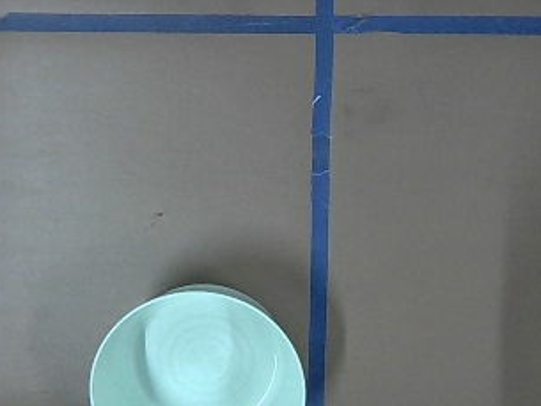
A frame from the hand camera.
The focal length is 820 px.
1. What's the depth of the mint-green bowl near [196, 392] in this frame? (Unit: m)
0.505
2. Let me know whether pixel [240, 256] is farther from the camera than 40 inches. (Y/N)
N
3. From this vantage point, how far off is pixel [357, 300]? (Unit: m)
0.489
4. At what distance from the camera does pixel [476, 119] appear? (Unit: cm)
45.9
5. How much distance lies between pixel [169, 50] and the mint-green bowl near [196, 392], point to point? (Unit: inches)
8.1
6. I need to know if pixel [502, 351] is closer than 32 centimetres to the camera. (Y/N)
N
